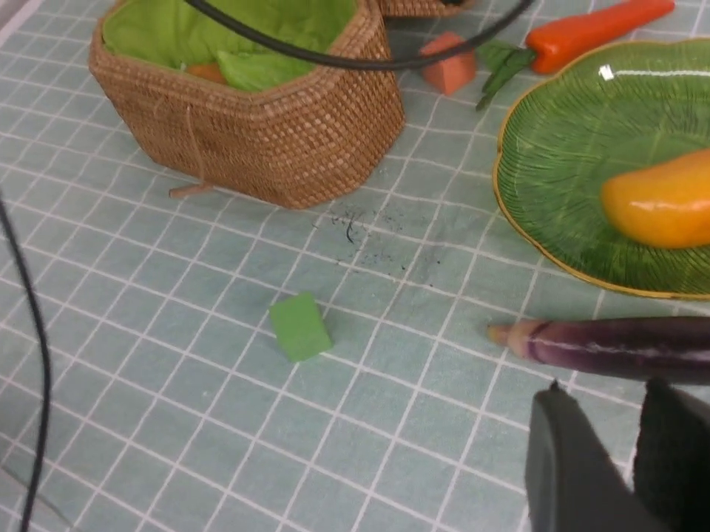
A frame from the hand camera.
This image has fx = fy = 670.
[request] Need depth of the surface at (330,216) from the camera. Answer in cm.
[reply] 59.1 cm
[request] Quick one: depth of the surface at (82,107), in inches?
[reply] 30.6 in
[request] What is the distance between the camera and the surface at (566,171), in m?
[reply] 0.558 m
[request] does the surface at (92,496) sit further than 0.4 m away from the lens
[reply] Yes
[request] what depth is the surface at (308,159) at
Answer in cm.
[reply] 54.8 cm
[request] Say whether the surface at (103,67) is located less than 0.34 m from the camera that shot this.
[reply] No
